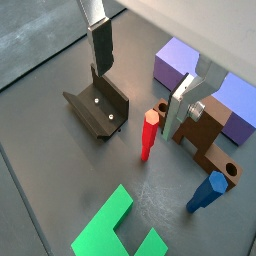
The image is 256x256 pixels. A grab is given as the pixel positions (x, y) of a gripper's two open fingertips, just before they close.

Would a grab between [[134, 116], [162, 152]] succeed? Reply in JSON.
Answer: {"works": true}

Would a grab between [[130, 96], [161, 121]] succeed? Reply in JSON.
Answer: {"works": false, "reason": "slips"}

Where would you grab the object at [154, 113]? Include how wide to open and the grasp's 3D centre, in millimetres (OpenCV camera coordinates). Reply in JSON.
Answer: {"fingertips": [[136, 127], [162, 135]], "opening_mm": 45, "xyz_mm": [40, 5, 258]}

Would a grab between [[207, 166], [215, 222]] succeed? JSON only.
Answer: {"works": true}

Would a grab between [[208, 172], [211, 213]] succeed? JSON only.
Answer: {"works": true}

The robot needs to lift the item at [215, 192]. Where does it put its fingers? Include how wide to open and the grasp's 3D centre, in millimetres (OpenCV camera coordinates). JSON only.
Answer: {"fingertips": [[196, 174], [219, 211]], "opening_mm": 44, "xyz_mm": [115, 67, 216]}

